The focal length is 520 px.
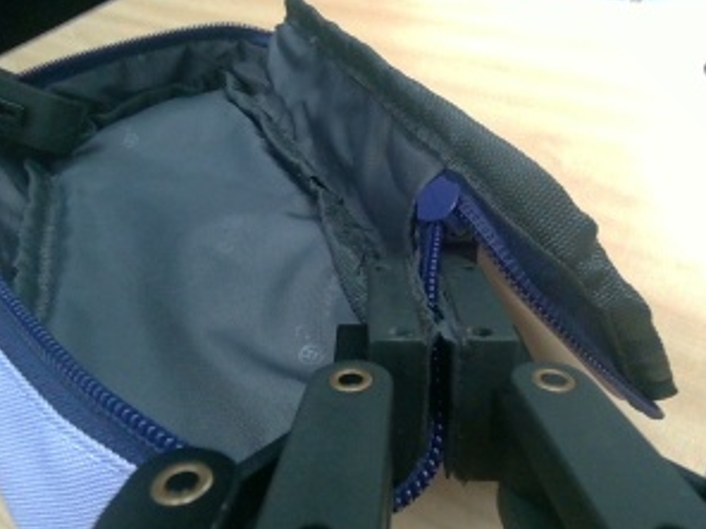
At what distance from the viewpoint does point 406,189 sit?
12.5 cm

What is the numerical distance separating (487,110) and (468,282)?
248 mm

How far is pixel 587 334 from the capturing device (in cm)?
11.3

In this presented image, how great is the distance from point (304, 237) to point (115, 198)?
8.4cm

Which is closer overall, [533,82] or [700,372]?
[700,372]

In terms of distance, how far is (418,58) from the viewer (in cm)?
36.7

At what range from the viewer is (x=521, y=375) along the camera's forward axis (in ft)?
0.230

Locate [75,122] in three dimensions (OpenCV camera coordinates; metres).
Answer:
(-0.120, -0.062, 0.230)

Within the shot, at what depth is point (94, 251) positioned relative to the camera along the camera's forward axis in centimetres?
19.3

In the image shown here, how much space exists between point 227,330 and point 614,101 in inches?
10.56

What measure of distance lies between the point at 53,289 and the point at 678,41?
1.284ft

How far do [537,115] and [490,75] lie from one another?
0.056m

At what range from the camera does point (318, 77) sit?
0.188 metres

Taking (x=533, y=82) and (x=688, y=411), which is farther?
(x=533, y=82)

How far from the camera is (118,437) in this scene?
0.279 ft

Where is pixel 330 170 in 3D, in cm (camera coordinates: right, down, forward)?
(-0.8, -3.3, 18.3)

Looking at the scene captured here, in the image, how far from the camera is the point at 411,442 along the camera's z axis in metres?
0.078

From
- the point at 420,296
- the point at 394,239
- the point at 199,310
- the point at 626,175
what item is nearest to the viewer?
the point at 420,296

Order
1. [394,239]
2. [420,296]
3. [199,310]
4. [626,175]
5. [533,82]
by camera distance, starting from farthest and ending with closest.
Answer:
[533,82], [626,175], [199,310], [394,239], [420,296]

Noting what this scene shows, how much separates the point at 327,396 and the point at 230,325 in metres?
0.101

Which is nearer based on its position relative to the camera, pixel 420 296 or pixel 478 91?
pixel 420 296

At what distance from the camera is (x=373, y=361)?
77 millimetres

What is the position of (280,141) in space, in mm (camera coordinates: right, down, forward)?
(-28, -48, 206)
